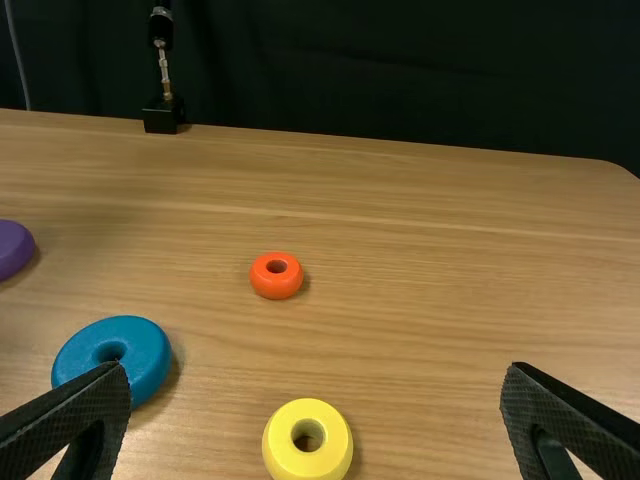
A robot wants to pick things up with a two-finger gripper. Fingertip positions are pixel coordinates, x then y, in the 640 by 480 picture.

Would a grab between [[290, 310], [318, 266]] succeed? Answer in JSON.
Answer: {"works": false, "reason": "slips"}

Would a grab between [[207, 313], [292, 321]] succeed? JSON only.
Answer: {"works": false, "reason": "misses"}

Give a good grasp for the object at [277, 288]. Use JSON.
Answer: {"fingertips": [[237, 281], [314, 282]]}

